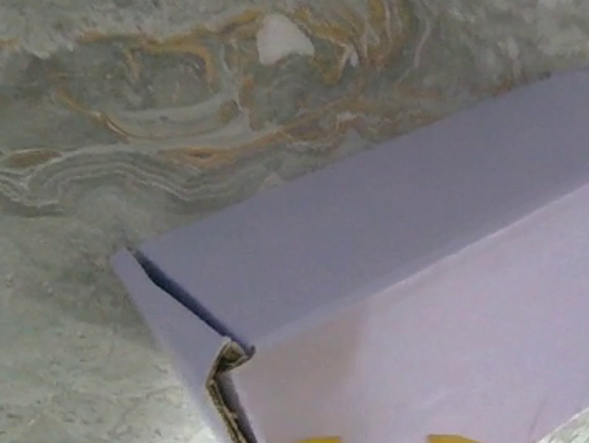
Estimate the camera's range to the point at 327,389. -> Its depth is about 9.3 centimeters.
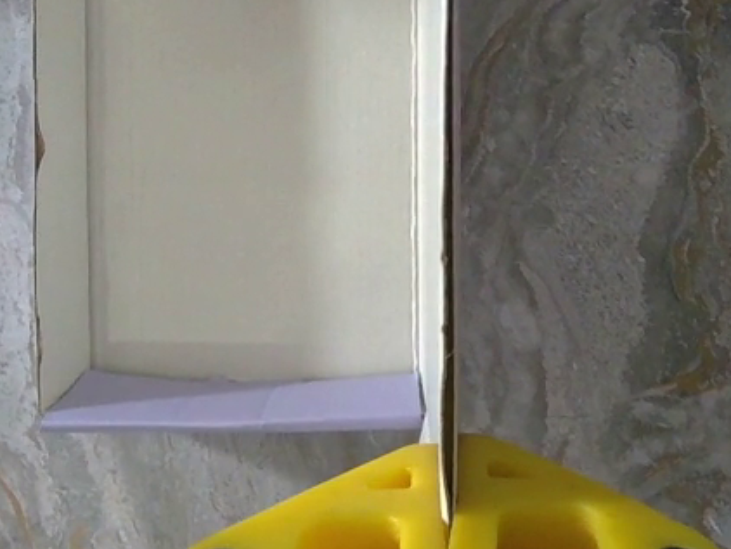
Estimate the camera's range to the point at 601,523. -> Its depth is about 6.9 centimeters.
